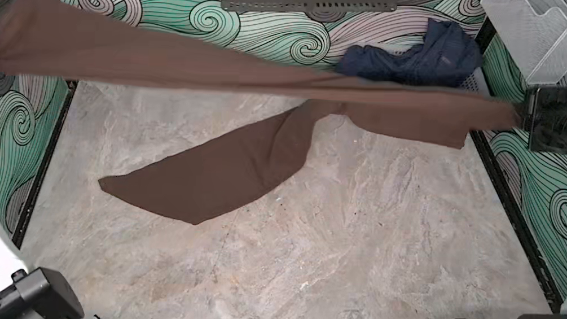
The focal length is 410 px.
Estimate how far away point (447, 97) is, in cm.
69.2
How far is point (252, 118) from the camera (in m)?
1.155
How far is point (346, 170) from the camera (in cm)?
105.7
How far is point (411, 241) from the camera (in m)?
0.919
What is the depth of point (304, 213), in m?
0.962
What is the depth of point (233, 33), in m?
1.182
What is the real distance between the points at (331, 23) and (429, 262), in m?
0.660
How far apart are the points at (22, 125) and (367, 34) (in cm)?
96.2
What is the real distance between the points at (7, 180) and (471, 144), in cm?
117.6
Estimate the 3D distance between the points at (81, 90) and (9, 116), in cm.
26.1
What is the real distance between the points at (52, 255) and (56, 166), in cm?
23.6
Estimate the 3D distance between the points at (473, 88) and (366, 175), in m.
0.404
